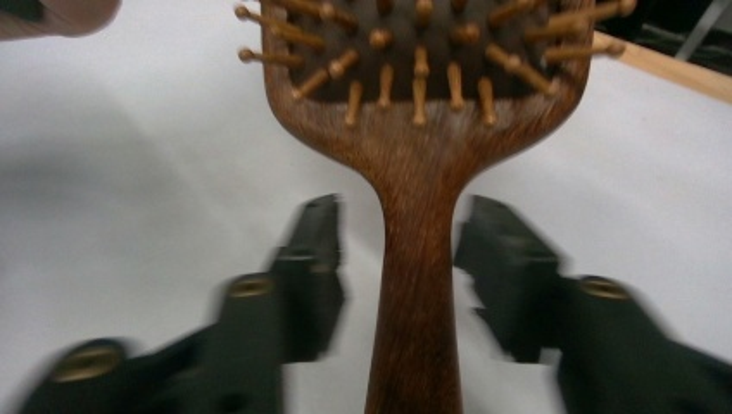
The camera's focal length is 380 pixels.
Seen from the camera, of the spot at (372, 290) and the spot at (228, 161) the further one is the spot at (228, 161).
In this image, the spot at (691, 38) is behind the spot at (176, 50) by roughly 942 mm.
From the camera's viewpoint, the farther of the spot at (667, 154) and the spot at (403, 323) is the spot at (667, 154).
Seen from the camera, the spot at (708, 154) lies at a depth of 261 mm.
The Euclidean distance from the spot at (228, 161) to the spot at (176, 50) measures 171 mm.
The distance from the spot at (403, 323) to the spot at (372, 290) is 107 mm.
